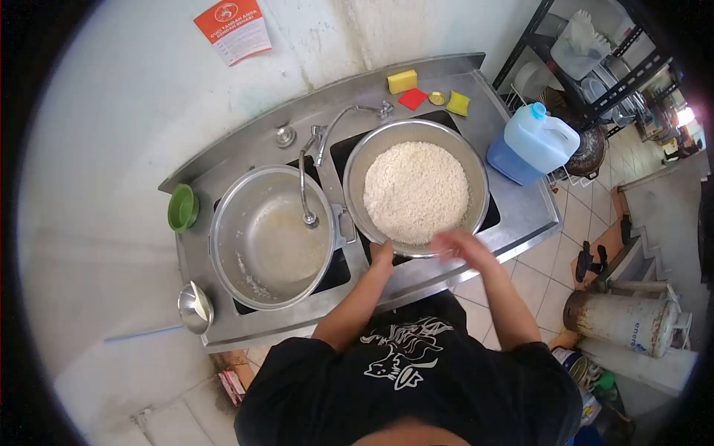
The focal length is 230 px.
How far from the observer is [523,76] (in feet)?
2.043

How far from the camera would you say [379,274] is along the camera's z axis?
22.51 inches

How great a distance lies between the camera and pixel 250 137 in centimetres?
75.7

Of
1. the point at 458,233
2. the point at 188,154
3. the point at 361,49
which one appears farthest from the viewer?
the point at 188,154

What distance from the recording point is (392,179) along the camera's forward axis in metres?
0.791

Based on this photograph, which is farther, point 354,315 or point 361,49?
point 361,49

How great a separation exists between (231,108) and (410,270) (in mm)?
789

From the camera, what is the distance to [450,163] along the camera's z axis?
768 mm

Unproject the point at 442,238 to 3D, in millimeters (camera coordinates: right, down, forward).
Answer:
(169, 15, 504)

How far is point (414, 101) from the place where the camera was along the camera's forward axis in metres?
0.745

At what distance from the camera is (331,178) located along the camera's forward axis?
0.725 m

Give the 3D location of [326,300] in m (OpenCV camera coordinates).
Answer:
(-0.128, 0.207, 0.661)

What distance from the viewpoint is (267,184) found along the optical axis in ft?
2.729

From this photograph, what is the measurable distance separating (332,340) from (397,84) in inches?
32.73

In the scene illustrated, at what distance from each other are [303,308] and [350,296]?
0.236 metres

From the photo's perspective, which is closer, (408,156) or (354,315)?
(354,315)

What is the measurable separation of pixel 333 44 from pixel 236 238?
793 mm

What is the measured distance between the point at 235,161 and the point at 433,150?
2.540 ft

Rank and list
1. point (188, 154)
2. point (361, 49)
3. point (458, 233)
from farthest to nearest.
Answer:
point (188, 154)
point (361, 49)
point (458, 233)

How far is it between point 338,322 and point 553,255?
1813 millimetres

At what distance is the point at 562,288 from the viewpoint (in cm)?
137.0

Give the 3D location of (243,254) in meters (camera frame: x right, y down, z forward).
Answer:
(-0.532, 0.094, 0.869)

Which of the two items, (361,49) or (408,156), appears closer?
(361,49)
